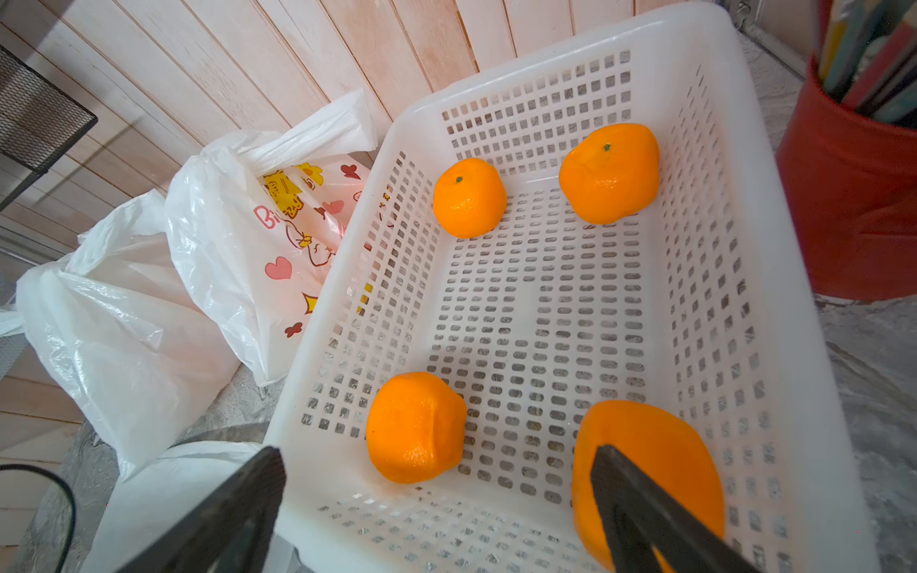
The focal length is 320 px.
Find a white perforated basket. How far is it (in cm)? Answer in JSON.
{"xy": [520, 75], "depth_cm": 28.3}
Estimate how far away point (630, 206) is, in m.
0.249
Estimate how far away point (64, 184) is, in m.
0.549
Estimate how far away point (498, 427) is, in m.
0.245
